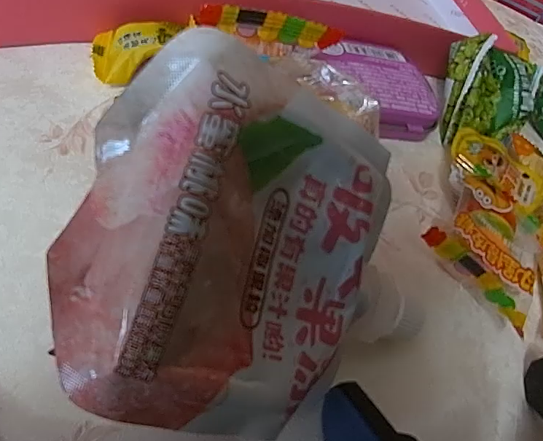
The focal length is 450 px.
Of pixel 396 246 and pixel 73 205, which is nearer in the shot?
pixel 73 205

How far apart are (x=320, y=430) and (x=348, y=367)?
0.85 inches

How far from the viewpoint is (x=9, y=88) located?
14.6cm

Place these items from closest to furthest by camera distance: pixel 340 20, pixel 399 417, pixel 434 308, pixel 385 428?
pixel 385 428, pixel 399 417, pixel 434 308, pixel 340 20

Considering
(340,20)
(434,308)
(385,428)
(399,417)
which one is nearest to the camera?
(385,428)

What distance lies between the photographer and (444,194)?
0.572 ft

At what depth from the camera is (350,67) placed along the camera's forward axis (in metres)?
0.176

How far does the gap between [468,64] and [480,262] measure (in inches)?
3.78

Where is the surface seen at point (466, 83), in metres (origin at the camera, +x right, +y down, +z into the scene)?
(0.090, -0.060, 0.180)

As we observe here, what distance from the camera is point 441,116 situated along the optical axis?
200 millimetres

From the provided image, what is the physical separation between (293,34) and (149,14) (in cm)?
6.0

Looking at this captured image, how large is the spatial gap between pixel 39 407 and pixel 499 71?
219 mm

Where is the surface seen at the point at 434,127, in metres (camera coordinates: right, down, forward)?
(0.072, -0.040, 0.182)

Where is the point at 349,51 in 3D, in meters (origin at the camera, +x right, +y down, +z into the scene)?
(0.037, -0.072, 0.183)

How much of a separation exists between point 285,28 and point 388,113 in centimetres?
5.4

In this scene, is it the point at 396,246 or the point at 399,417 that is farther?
the point at 396,246

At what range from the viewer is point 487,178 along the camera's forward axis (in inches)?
6.19

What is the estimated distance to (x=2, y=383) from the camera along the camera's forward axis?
0.303 feet

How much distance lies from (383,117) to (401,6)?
0.140m

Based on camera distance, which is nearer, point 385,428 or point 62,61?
point 385,428

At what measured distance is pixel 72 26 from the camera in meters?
0.162

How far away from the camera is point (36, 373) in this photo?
9.7 centimetres

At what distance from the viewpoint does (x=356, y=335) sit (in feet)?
0.422
